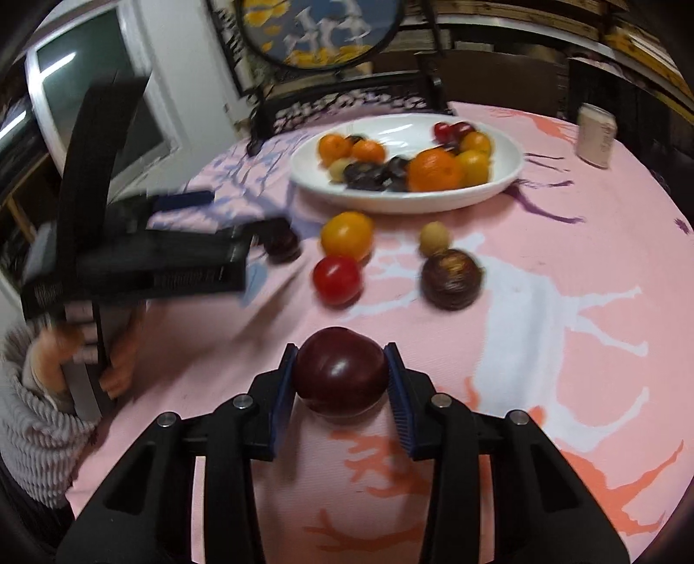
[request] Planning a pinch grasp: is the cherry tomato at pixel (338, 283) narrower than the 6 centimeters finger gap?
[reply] yes
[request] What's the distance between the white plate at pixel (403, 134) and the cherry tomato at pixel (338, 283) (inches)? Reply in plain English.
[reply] A straight line from the white plate at pixel (403, 134) to the cherry tomato at pixel (338, 283) would be 11.3 inches long.
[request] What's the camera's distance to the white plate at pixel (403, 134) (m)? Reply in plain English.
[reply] The distance between the lens and the white plate at pixel (403, 134) is 0.330 meters.
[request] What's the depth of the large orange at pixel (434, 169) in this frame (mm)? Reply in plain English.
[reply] The large orange at pixel (434, 169) lies at roughly 176 millimeters from the camera.
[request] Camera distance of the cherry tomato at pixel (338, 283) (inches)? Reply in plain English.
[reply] From the lens, the cherry tomato at pixel (338, 283) is about 6.1 inches away.
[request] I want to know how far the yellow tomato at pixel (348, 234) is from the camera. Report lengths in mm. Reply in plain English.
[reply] The range from the camera to the yellow tomato at pixel (348, 234) is 175 millimeters.
